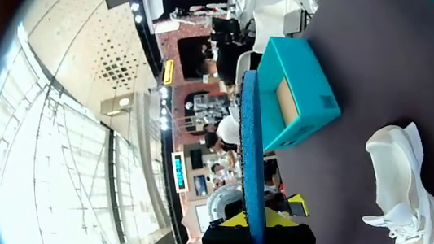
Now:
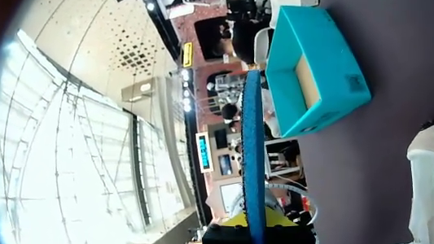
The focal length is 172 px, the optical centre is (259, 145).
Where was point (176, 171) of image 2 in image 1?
[151, 190]
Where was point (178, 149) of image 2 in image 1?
[153, 168]
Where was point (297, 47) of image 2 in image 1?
[280, 72]
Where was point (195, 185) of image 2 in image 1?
[171, 205]
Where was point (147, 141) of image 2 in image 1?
[123, 157]
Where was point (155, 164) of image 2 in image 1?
[130, 182]
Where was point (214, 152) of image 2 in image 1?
[189, 172]
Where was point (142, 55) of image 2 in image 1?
[123, 68]
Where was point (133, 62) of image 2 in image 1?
[115, 74]
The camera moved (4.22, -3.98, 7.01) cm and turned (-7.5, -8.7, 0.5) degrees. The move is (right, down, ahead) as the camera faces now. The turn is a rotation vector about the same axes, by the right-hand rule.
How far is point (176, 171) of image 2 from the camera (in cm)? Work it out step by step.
In image 1: (151, 190)
Lens distortion: too large to triangulate
Estimated depth ≈ 653.3 cm
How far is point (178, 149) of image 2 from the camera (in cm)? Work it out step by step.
In image 1: (153, 168)
Lens distortion: too large to triangulate
Estimated depth ≈ 678.5 cm
